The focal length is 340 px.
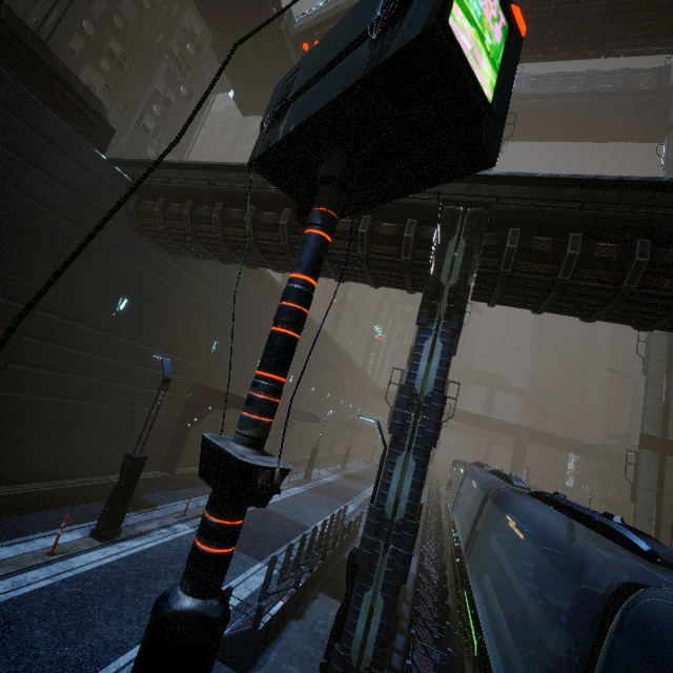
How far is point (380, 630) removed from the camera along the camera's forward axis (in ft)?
23.8

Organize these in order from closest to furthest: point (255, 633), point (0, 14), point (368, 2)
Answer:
point (368, 2) < point (255, 633) < point (0, 14)

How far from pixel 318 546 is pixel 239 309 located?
14.0 meters

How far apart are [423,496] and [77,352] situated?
3266 cm

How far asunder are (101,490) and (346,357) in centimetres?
3482

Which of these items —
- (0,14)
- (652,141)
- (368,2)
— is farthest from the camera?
(652,141)

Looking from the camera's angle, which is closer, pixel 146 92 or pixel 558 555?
pixel 558 555

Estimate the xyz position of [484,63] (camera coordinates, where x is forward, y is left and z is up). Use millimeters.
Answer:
(2613, -1147, 2119)

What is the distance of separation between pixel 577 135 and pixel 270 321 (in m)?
39.2

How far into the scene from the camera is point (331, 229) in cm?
314

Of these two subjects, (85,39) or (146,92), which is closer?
(85,39)

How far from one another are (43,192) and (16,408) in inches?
283

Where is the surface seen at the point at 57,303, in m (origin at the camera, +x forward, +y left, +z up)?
(12.02, 9.97, 1.18)

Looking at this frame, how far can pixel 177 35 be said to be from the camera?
77.9ft

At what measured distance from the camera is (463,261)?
9172mm

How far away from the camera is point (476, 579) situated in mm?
10500

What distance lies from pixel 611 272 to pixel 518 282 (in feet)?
6.34

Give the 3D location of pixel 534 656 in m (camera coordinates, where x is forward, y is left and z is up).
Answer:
(6.22, -3.66, -5.92)

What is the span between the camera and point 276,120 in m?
3.88

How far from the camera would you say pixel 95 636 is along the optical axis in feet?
22.0

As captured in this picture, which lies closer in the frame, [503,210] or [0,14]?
[503,210]

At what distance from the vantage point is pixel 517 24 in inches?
118

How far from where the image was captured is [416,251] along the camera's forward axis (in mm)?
9500
